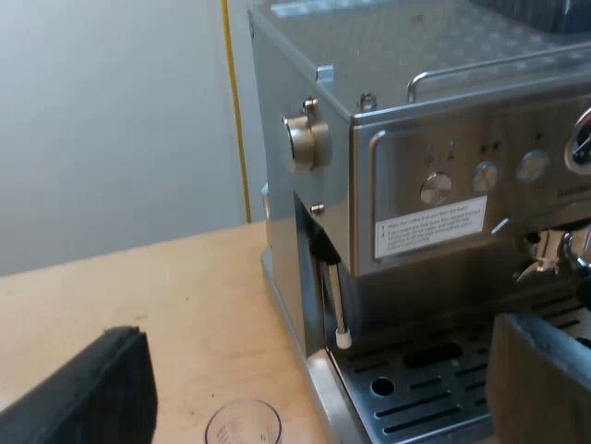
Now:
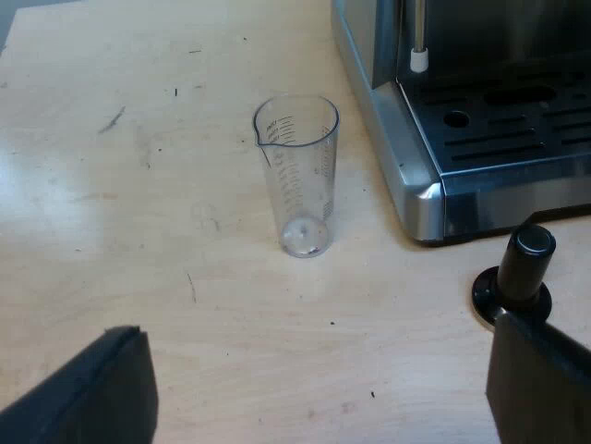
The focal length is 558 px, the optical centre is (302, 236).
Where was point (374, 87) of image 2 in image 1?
[308, 356]
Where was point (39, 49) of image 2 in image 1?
out of view
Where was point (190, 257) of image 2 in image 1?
out of view
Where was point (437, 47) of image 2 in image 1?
[357, 320]
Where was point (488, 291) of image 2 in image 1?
out of view
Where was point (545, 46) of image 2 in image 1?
[446, 306]
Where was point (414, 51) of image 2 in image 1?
[338, 332]
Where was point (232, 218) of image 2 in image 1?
out of view
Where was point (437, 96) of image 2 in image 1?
[363, 362]
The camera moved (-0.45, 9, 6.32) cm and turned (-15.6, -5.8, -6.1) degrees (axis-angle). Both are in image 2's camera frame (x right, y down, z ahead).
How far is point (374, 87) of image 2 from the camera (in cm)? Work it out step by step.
Match in image 1: (308, 356)
Lens distortion: small
With the camera's turn undone = (308, 356) rotated by (15.6, 5.8, 6.1) degrees = (360, 206)
Shift in y = 206 - 87 = 119 px
Pixels from centre = 206 - 236 = -30 px
Depth = (focal length * move down - pixels from centre * move ahead) / shift = (558 * 9 - (-30) * 6.32) / 119 = (5022 - (-189.6)) / 119 = 5211.6 / 119 = 43.8 cm
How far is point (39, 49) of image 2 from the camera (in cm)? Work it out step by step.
Match in image 1: out of view, so can't triangulate
Depth: about 59.8 cm
